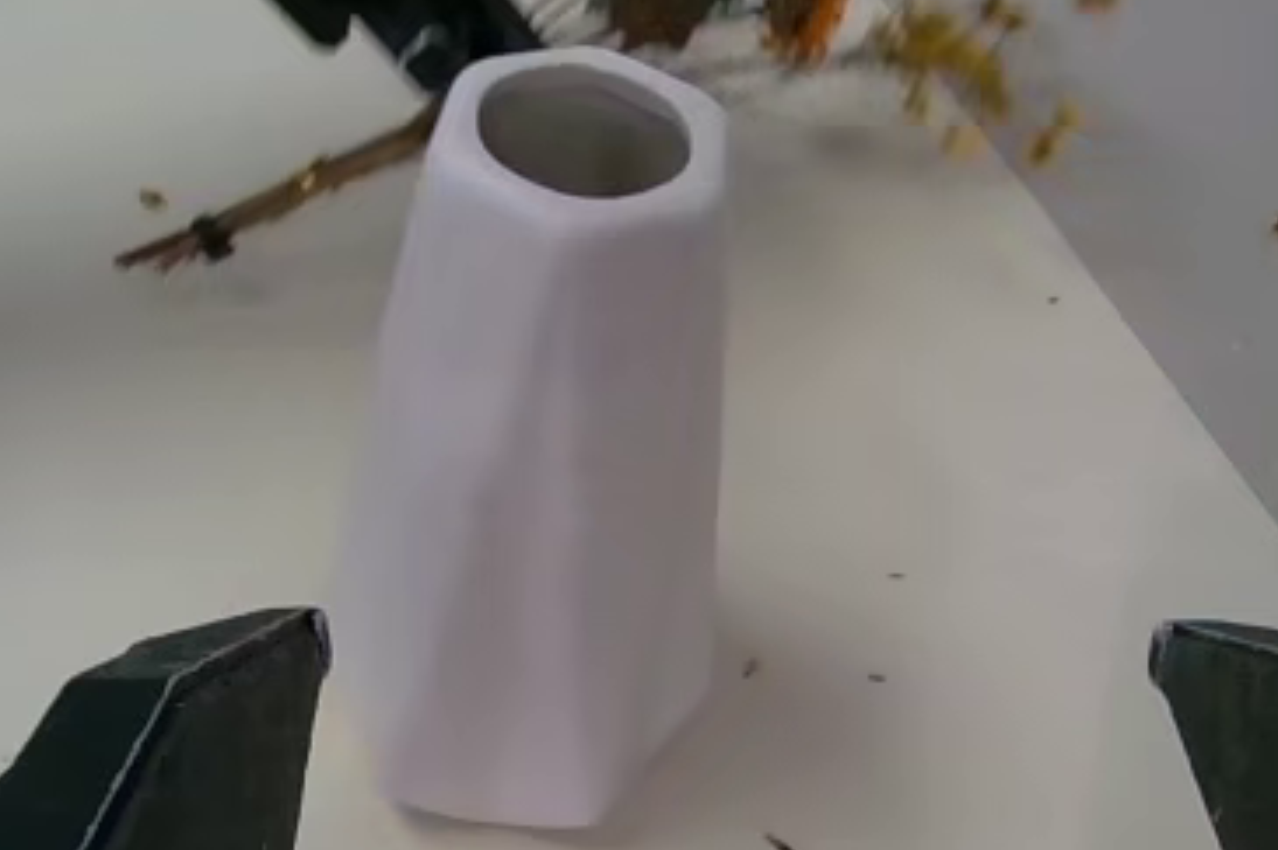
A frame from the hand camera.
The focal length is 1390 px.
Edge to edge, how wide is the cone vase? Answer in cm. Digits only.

5.6

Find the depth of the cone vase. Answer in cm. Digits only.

21.4

